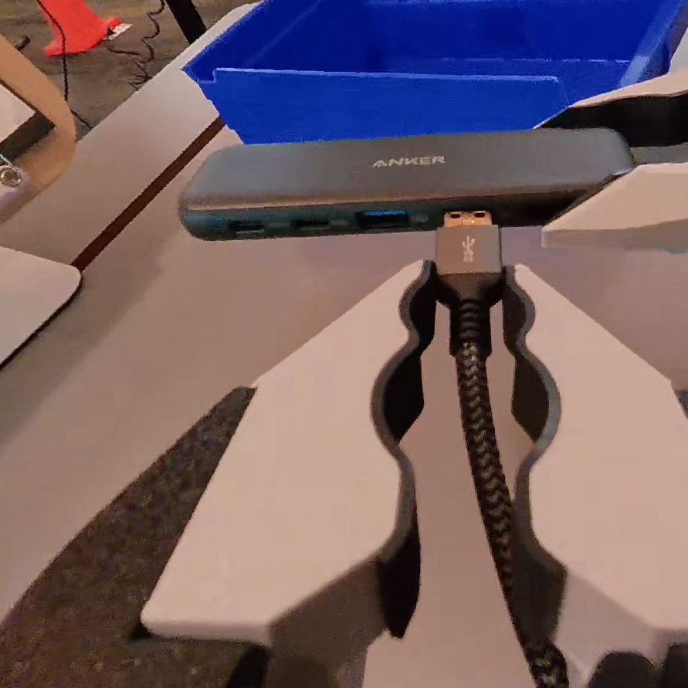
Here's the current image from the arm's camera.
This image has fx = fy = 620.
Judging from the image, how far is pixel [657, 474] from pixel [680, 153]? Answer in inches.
That's roughly 5.5 in.
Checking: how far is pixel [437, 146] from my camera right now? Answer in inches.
Roughly 6.5 in.
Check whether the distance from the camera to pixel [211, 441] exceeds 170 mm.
No.
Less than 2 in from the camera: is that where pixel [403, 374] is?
No.
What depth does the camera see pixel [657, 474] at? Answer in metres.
Depth: 0.075 m.
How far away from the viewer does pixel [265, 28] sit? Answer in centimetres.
I'd estimate 49.4 cm.
